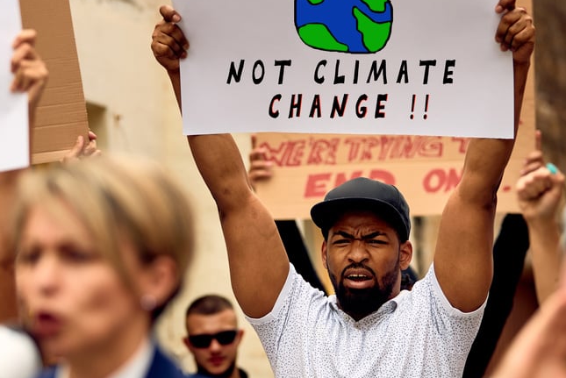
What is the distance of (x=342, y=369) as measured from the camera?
11.8 ft

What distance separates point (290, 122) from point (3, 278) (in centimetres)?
120

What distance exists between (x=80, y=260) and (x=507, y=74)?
6.63ft

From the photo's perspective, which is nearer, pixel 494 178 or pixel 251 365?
pixel 494 178

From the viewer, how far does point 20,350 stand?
2053 mm

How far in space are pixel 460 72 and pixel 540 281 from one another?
1.01 meters

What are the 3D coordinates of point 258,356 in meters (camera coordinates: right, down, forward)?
(-0.16, 1.07, 8.66)

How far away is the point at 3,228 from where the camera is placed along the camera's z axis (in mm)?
2837

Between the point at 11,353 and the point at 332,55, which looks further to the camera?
the point at 332,55

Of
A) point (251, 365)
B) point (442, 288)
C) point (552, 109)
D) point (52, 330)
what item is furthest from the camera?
point (552, 109)

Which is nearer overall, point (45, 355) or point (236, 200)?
point (45, 355)

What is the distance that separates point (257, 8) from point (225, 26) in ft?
0.36

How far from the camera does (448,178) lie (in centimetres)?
656

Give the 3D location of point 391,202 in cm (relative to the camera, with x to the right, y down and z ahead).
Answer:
(31, 4, 393)

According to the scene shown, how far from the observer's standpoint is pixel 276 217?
18.5ft

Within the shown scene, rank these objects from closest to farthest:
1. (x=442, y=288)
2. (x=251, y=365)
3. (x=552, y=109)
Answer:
(x=442, y=288), (x=251, y=365), (x=552, y=109)

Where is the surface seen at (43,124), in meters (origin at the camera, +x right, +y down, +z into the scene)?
(-0.67, -0.18, 3.81)

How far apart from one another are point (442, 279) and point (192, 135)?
2.68ft

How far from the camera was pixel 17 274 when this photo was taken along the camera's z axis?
2.66m

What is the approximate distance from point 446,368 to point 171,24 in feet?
4.05

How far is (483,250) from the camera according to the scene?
359cm

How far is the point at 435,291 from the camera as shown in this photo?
3.65 m

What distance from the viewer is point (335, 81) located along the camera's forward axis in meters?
3.87
